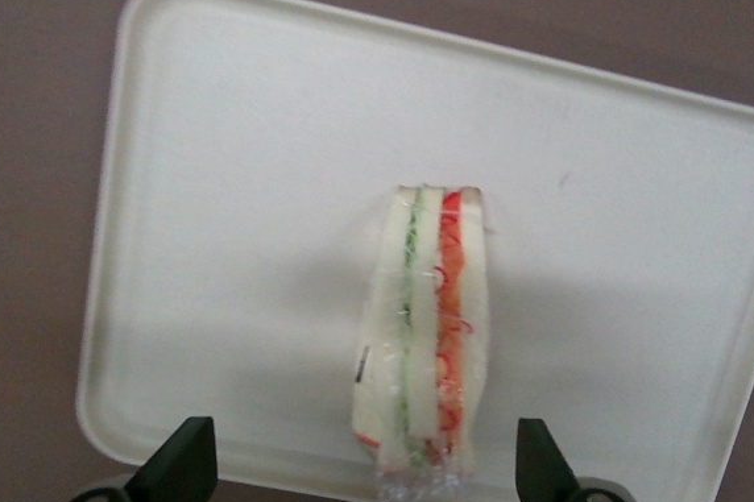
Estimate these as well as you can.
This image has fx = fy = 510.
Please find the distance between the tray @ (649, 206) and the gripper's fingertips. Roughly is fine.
About 0.21 meters
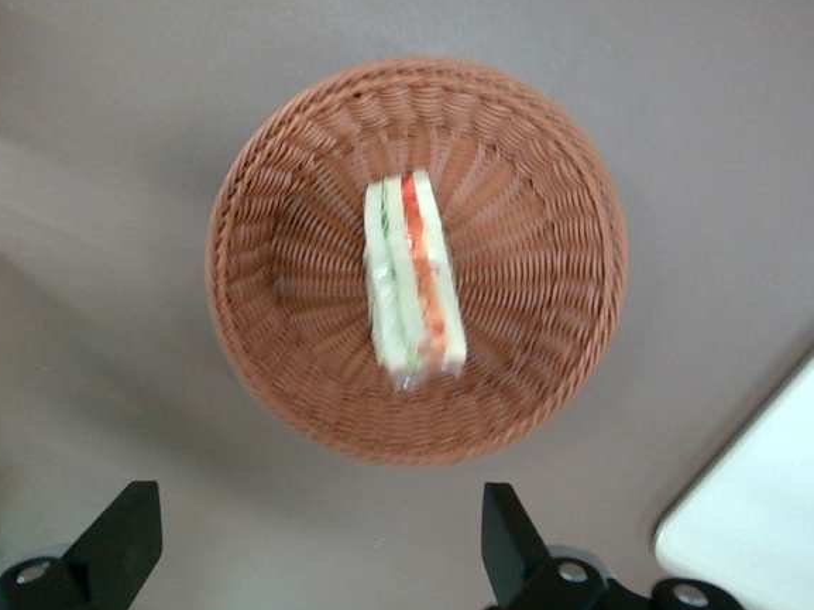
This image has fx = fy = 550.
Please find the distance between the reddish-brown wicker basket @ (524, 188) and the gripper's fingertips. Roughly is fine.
About 0.31 meters
